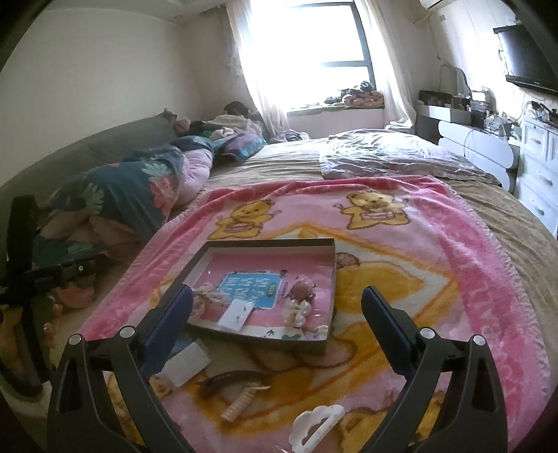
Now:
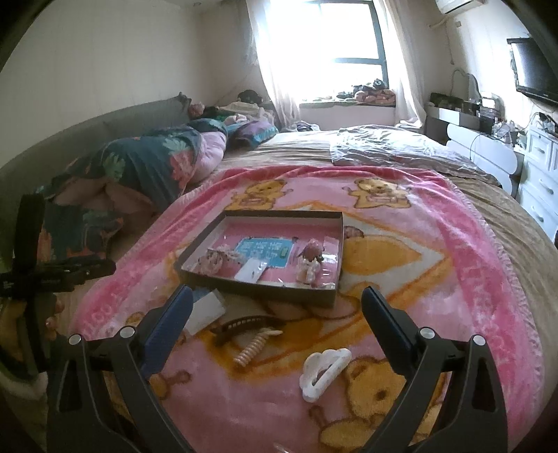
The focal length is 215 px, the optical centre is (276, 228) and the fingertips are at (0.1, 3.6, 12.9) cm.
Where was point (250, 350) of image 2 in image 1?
[236, 406]
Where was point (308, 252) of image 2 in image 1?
[296, 293]
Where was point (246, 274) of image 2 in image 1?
[230, 318]
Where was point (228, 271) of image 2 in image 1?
[212, 314]
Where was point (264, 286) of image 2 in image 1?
[249, 335]
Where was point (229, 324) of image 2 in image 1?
[213, 378]
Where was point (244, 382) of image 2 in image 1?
[234, 436]
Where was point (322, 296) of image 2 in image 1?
[313, 342]
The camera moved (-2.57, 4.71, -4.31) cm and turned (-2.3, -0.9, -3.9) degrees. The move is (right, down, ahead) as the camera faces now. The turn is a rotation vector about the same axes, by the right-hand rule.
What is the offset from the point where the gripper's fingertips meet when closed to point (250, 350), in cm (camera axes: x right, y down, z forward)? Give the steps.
Match in image 1: (236, 406)
Lens distortion: too large to triangulate
Depth ≈ 24.1 cm
Right of the camera ≈ -3.4 cm
Down from the camera ≈ 15.6 cm
Offset = (right, down, depth) - fingertips = (-3.4, 15.6, 24.1) - (0.1, 3.6, 12.9) = (-3.5, 12.0, 11.2) cm
Is that point where the fingertips would close? no
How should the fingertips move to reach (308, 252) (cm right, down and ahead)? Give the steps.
Match in image 1: (296, 293)
Lens distortion: small
Without the rotation = (296, 293) rotated by (2.3, 0.9, 3.9) degrees = (295, 285)
Parallax in y = 285 - 252 = 33 px
Pixels from centre = 285 - 228 = 57 px
Depth = (focal length · move down - pixels from centre · move ahead) / parallax = (215 · 4.71 - 57 · (-4.31)) / 33 = (1012.65 - (-245.67)) / 33 = 1258.32 / 33 = 38.1 cm
Right of the camera = (x - centre x) · depth / focal length = (308 - 276) · 38.1 / 215 = 5.7 cm
Down from the camera = (y - centre y) · depth / focal length = (252 - 228) · 38.1 / 215 = 4.3 cm
Offset = (right, down, depth) - fingertips = (5.7, 4.3, 38.1) - (0.1, 3.6, 12.9) = (5.6, 0.7, 25.2) cm
Is that point where the fingertips would close? no
